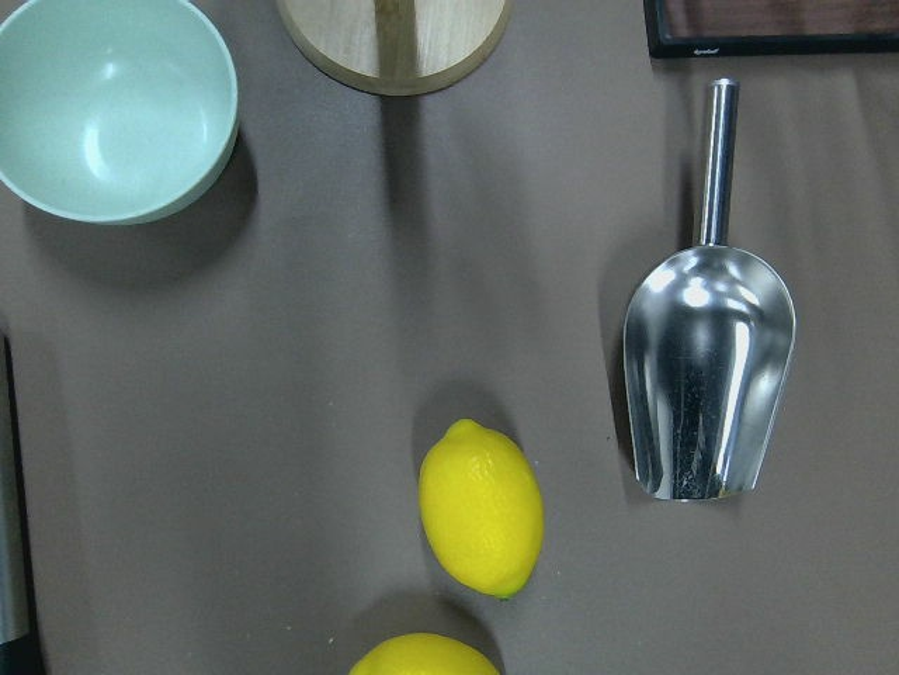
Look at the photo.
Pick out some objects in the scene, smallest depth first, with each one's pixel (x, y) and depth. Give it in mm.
yellow lemon: [481, 498]; 319 mm
black and silver object: [18, 641]; 341 mm
metal scoop: [708, 333]; 369 mm
light green bowl: [113, 111]; 383 mm
round wooden stand: [375, 47]; 399 mm

